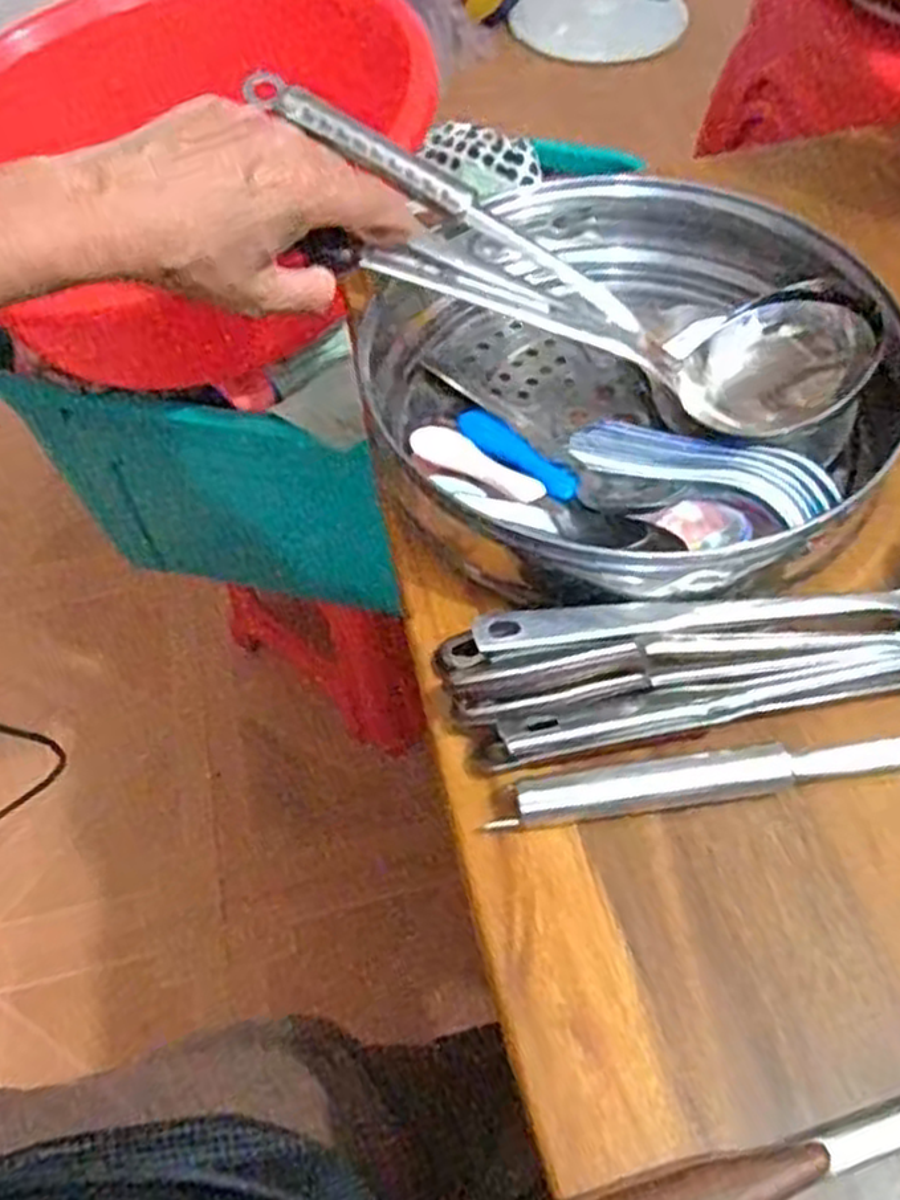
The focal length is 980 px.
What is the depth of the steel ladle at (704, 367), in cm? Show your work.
Endpoints: (245, 100), (881, 360)
Physical size: about 33.4 cm
Apparent size = sqrt((881 - 245)^2 + (360 - 100)^2) = 687 px
Depth = focal length * physical size / apparent size = 980 * 33.4 / 687 = 47.6 cm
